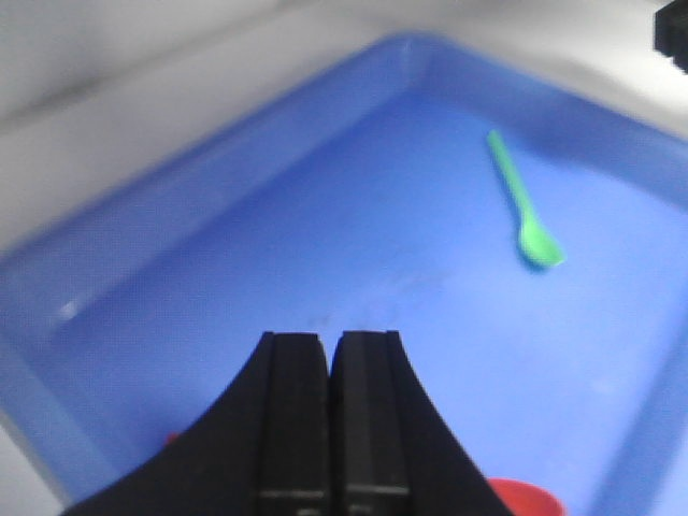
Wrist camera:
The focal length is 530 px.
depth from camera for the surface at column 81, row 62
(Unit: centimetres) Digits only.
36.8
Between the surface at column 65, row 310 and the surface at column 106, row 314, how far is it in centimetres? Digits only.
1.8
the depth at the surface at column 106, row 314 in centimetres? Digits only.
24.6
Would the surface at column 655, row 331 be farther from the viewpoint than the surface at column 184, row 426?
yes
How far back from the lens is the surface at column 258, row 459 in centimetres? Digits only.
7.4
Please report the distance between the lens and the surface at column 65, row 310. (Unit: centimetres) Digits only.
24.2
